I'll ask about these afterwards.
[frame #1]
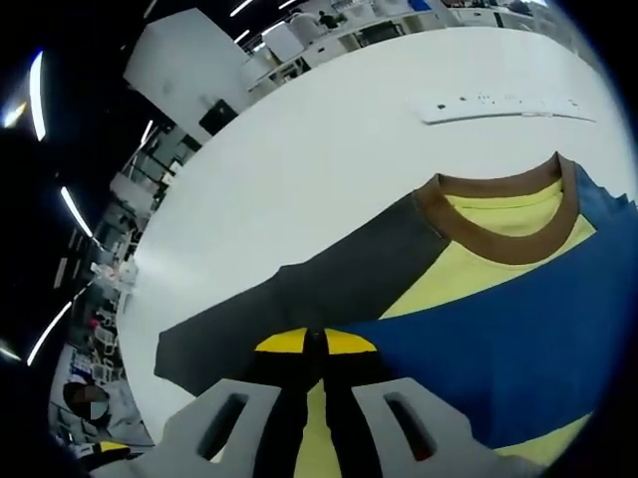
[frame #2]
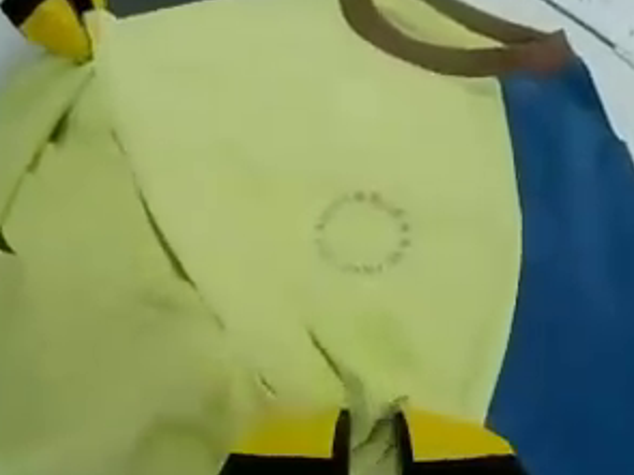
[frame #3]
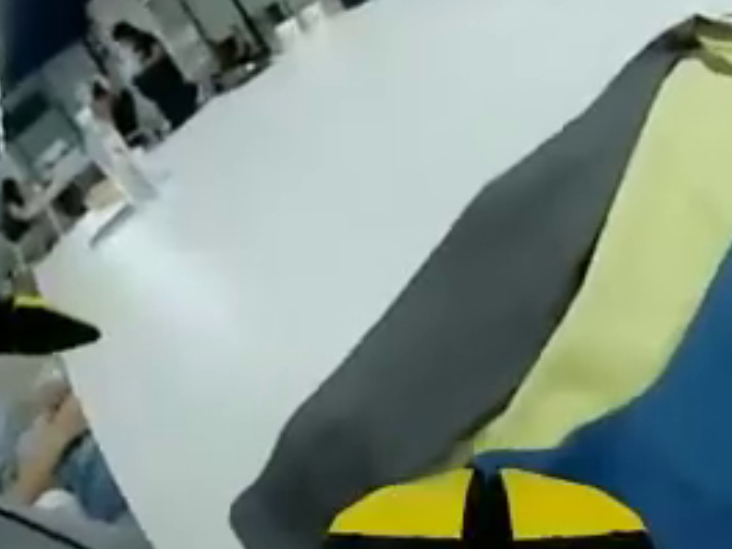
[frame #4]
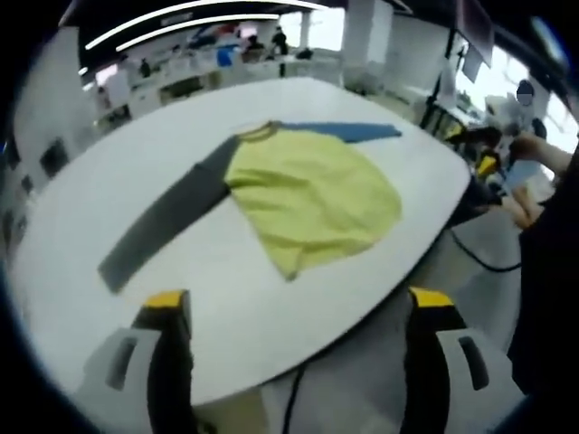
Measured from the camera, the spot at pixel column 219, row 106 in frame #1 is 188.7 centimeters away.
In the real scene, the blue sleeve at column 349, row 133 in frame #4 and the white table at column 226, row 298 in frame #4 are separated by 53.7 centimeters, point to point.
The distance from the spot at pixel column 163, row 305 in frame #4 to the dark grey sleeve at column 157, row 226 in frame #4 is 27.9 centimeters.
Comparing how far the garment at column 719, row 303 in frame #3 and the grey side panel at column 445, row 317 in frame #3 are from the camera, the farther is the grey side panel.
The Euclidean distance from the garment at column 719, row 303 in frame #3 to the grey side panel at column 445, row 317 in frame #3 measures 13.7 centimeters.
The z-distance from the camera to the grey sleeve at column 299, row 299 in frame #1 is 15.9 centimeters.
